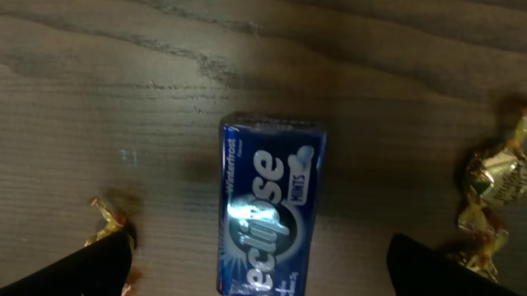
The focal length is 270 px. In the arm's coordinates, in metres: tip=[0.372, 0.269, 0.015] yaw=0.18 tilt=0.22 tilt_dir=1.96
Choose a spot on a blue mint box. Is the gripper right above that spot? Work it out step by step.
Blue mint box: at (268, 218)
Spot straight below the gripper: (263, 225)
Gap right in the picture: about 0.002 m
Gap up in the picture: about 0.003 m
Picture right, in the arm's axes = (cos(yaw), sin(yaw)) = (cos(0.18), sin(0.18)) = (0.984, 0.179)
Picture up, in the arm's axes = (-sin(yaw), cos(yaw)) = (-0.179, 0.984)
Move = gap right * picture right + gap up * picture up = 0.002 * (0.984, 0.179) + 0.003 * (-0.179, 0.984) = (0.001, 0.003) m
Goal = tip + move = (0.372, 0.269) + (0.001, 0.003) = (0.373, 0.272) m
Distance to move = sqrt(0.001^2 + 0.003^2) = 0.003 m
Lined up (within 0.02 m)? 0.003 < 0.02, so yes
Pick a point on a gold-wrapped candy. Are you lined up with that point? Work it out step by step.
Gold-wrapped candy: at (486, 197)
Spot straight below the gripper: (263, 225)
Gap right in the picture: about 0.093 m
Gap up in the picture: about 0.008 m
Picture right, in the arm's axes = (cos(yaw), sin(yaw)) = (cos(0.18), sin(0.18)) = (0.984, 0.179)
Picture up, in the arm's axes = (-sin(yaw), cos(yaw)) = (-0.179, 0.984)
Move = gap right * picture right + gap up * picture up = 0.093 * (0.984, 0.179) + 0.008 * (-0.179, 0.984) = (0.090, 0.025) m
Goal = tip + move = (0.372, 0.269) + (0.090, 0.025) = (0.462, 0.294) m
Distance to move = sqrt(0.090^2 + 0.025^2) = 0.093 m
Lined up (within 0.02 m)? 0.093 >= 0.02, so no
